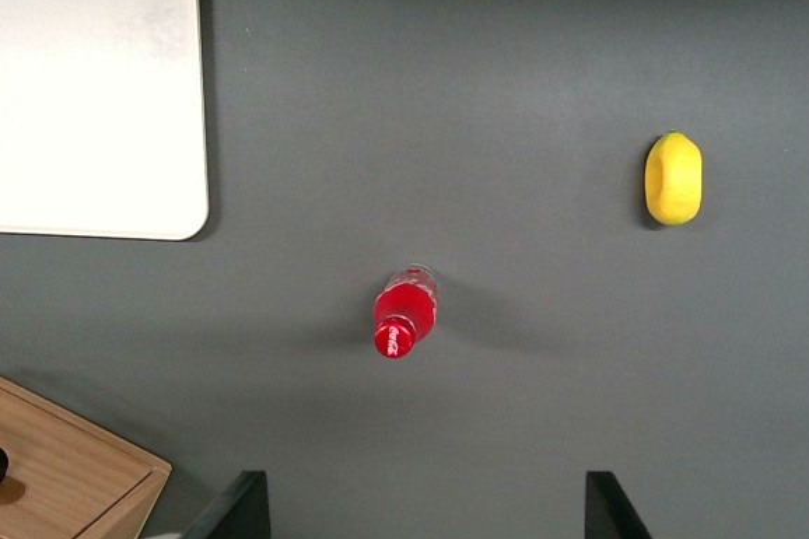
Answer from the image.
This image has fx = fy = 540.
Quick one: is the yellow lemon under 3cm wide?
nope

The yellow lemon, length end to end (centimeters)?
around 8.7cm

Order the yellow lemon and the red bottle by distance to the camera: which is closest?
the red bottle

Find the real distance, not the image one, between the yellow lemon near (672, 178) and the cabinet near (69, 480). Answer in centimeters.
around 63.4cm

